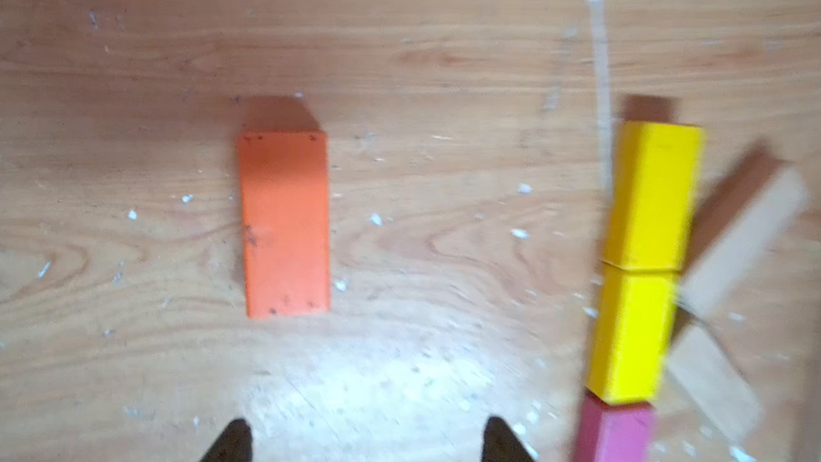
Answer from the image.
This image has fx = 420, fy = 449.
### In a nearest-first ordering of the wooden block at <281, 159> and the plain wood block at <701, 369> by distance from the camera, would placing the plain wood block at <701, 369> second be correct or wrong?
correct

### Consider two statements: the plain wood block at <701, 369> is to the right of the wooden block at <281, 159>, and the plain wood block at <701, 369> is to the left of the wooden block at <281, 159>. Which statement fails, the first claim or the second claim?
the second claim

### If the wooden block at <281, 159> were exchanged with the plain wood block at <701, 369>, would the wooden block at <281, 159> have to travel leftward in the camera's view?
no

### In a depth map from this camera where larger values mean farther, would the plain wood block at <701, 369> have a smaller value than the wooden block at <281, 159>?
no

